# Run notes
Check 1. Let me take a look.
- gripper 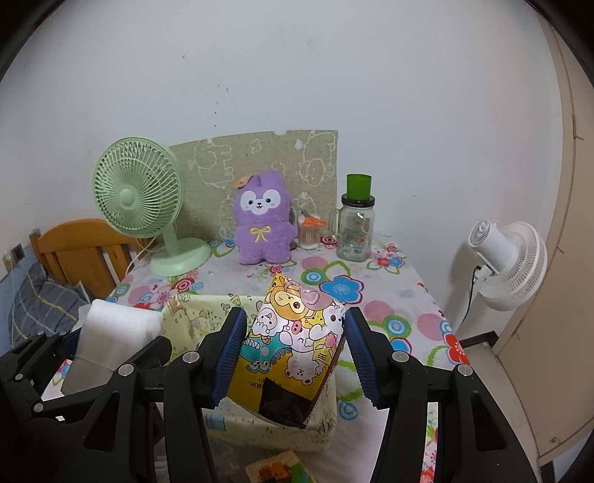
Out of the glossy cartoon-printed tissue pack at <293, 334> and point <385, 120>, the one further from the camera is point <385, 120>.
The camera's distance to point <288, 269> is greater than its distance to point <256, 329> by 38.1cm.
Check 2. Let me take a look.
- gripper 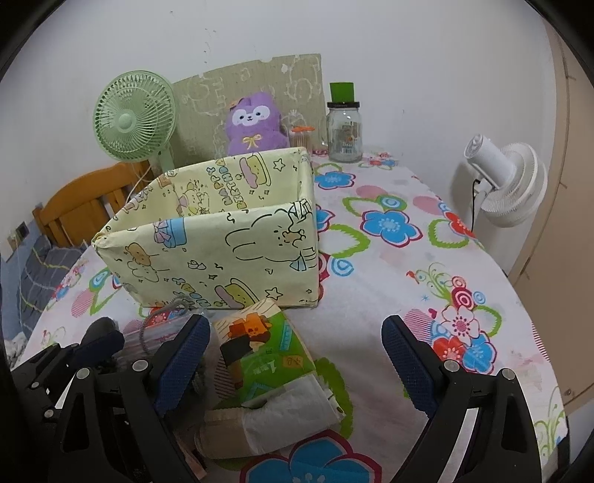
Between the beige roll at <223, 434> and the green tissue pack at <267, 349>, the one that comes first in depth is the beige roll.
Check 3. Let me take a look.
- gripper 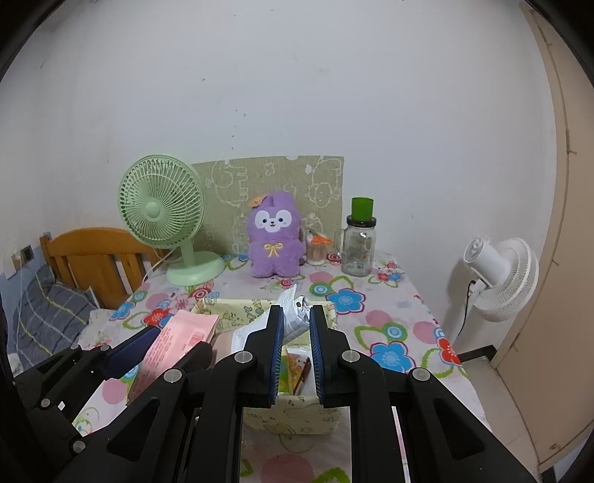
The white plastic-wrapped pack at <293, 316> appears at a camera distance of 12.7cm.
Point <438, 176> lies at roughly 57.2cm from the camera.
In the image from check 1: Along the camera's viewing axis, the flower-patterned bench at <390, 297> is 38.9cm out.
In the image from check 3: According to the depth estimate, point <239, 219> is 64.9cm from the camera.
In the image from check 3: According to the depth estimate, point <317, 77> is 47.5cm from the camera.
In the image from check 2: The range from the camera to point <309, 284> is 17.0cm.
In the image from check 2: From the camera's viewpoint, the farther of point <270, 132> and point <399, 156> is point <399, 156>.
